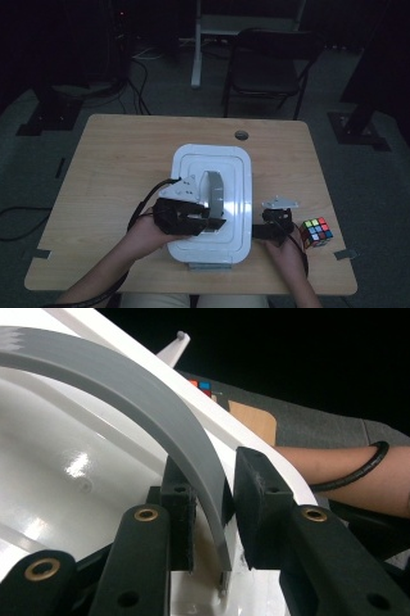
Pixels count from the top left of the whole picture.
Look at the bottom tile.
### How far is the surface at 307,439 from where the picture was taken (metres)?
1.338 metres.

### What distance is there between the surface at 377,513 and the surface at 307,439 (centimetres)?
The distance is about 99.0 centimetres.

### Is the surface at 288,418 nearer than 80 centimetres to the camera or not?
no

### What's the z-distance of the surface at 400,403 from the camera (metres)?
That's 1.170 metres.

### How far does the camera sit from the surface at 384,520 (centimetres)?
38.9 centimetres from the camera.

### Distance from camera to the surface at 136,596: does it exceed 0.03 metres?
yes

